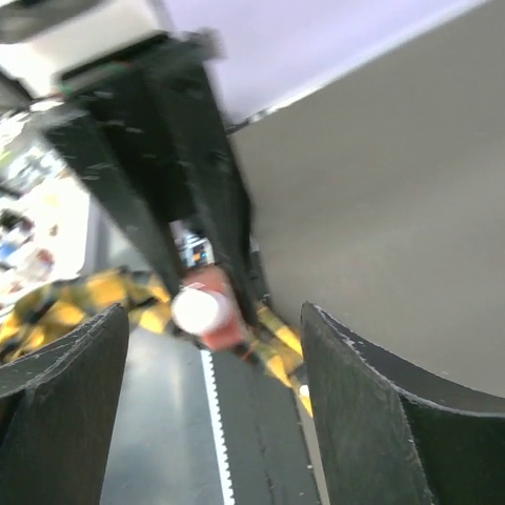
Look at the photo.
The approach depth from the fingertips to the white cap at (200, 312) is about 6mm.
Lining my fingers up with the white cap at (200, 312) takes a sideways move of 6mm left.
